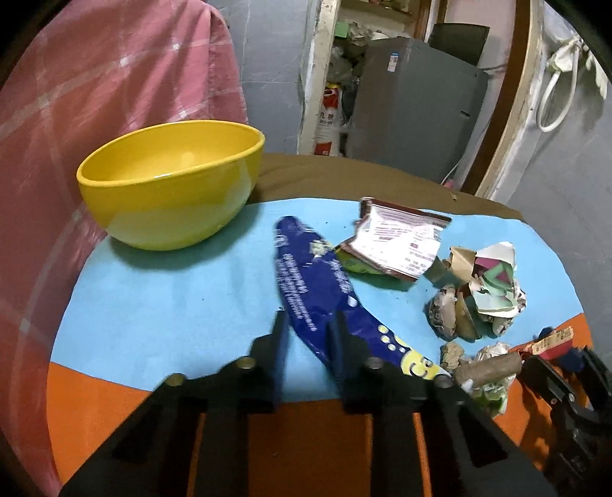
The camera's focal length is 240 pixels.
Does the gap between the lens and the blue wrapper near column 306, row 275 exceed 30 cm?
no
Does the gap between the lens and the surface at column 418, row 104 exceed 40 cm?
yes
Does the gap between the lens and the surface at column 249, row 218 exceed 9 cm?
yes
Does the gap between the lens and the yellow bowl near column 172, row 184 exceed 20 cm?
no
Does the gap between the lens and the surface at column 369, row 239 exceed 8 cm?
yes
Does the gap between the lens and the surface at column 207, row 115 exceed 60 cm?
no
